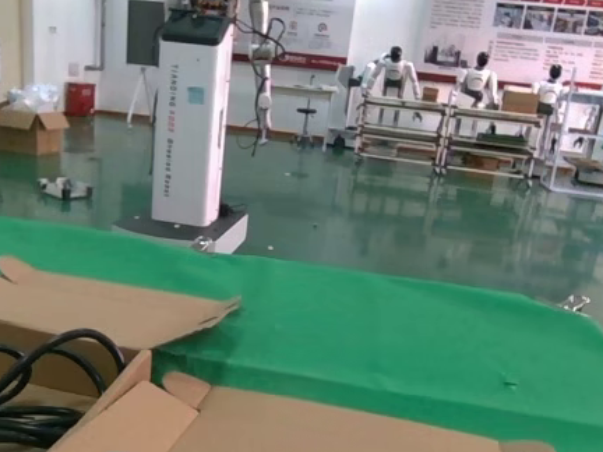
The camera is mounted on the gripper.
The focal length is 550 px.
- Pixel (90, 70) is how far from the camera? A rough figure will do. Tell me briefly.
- The depth of pixel (90, 70) is 6.8 meters.
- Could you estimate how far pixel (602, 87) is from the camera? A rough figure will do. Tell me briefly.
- Measured from the camera, pixel (602, 87) is 6.2 meters away.
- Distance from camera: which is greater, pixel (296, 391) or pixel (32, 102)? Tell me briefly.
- Between pixel (296, 391) and pixel (32, 102), the one lying at greater depth is pixel (32, 102).
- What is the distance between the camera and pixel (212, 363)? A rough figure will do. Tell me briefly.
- Along the camera's viewing axis, pixel (212, 363) is 0.5 meters out.
